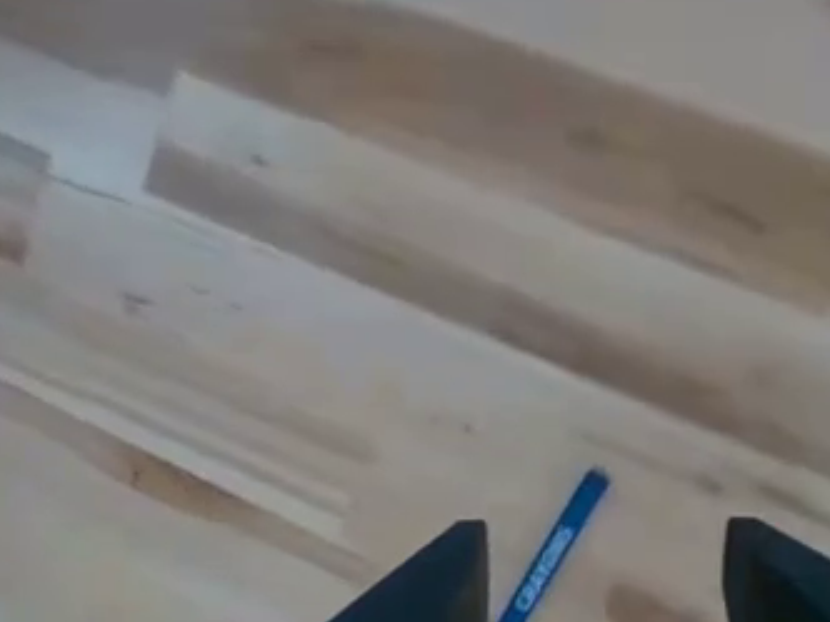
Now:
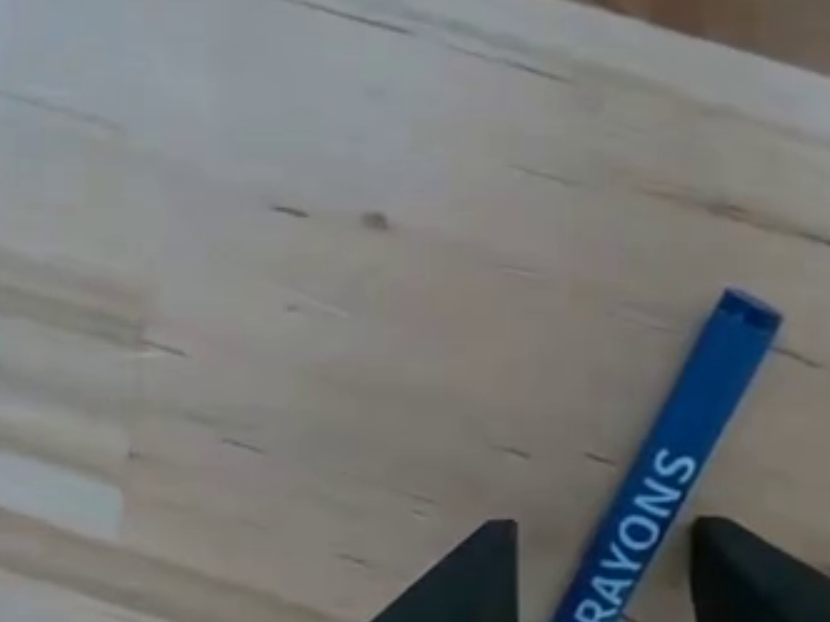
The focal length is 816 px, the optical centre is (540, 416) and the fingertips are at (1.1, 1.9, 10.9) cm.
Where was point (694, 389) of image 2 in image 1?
[576, 504]
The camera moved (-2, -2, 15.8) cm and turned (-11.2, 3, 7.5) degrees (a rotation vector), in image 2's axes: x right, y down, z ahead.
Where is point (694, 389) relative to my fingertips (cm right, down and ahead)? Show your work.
Same point in image 1: (576, 504)
Lens distortion: small
Corrected for the turn = (576, 504) rotated by (11.2, -3, -7.5) degrees = (534, 342)
Parallax in x = 534 - 694 = -160 px
Pixels from centre = 534 - 540 = -6 px
Depth = (focal length * move right - pixels from centre * move ahead) / parallax = (816 * (-2) - (-6) * 15.8) / (-160) = (-1632 - (-94.8)) / (-160) = -1537.2 / (-160) = 9.6 cm
Right of the camera = (x - centre x) * depth / focal length = (694 - 540) * 9.6 / 816 = 1.8 cm
Down from the camera = (y - centre y) * depth / focal length = (389 - 416) * 9.6 / 816 = -0.3 cm
Offset = (right, down, depth) - fingertips = (1.8, -0.3, 9.6) - (1.1, 1.9, 10.9) = (0.7, -2.2, -1.3) cm
Between the fingers? no
